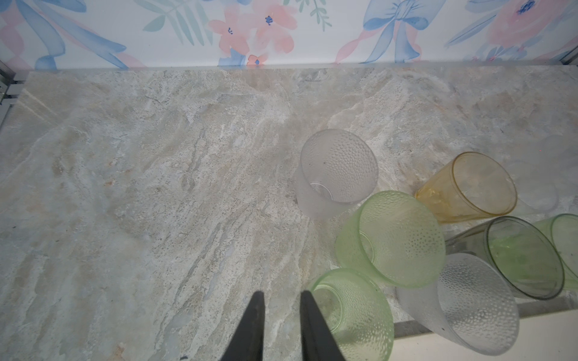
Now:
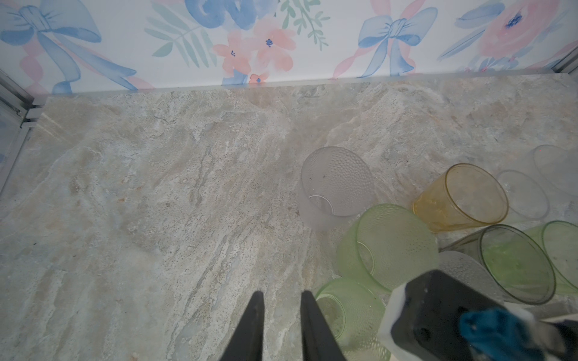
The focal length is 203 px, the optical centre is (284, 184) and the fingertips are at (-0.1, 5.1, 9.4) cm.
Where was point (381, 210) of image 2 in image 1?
[384, 198]
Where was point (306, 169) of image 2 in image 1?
[305, 154]
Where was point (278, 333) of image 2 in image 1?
[273, 324]
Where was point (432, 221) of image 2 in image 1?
[436, 212]
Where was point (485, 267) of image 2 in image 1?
[491, 263]
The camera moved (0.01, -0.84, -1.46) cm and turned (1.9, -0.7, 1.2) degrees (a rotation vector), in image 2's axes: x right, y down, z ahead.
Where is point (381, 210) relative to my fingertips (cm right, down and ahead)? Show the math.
In image 1: (384, 198)
Lens distortion: small
Without the rotation = (384, 198) rotated by (-1.9, 0.7, -1.2) degrees = (388, 203)
Parallax in x = 388 - 381 = 7 px, too small to triangulate
Estimated depth: about 20.2 cm
Right of the camera: about 9.6 cm
Down from the camera: about 2.4 cm
From the fingertips = (right, down, depth) - fingertips = (9.6, 2.4, 20.2) - (-0.1, 5.1, 9.4) = (9.7, -2.7, 10.8) cm
Would closing now pinch that exact spot? no
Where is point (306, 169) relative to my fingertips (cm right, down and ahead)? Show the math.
In image 1: (305, 154)
Lens distortion: small
Without the rotation = (305, 154) rotated by (-1.9, 0.7, -1.2) degrees = (307, 160)
Parallax in y = 160 - 169 = -9 px, too small to triangulate
Estimated depth: about 21.5 cm
Right of the camera: about 2.3 cm
Down from the camera: about -1.4 cm
From the fingertips = (right, down, depth) - fingertips = (2.3, -1.4, 21.5) - (-0.1, 5.1, 9.4) = (2.4, -6.5, 12.1) cm
Would closing now pinch that exact spot? no
